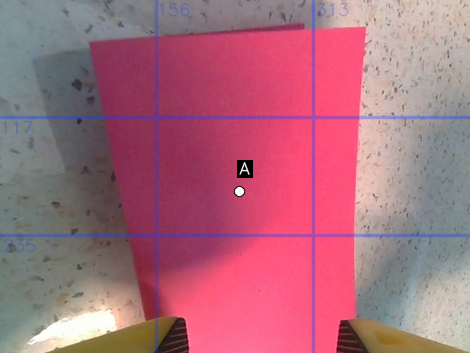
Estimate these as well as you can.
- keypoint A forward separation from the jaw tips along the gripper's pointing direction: 4 centimeters.
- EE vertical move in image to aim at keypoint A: Up.
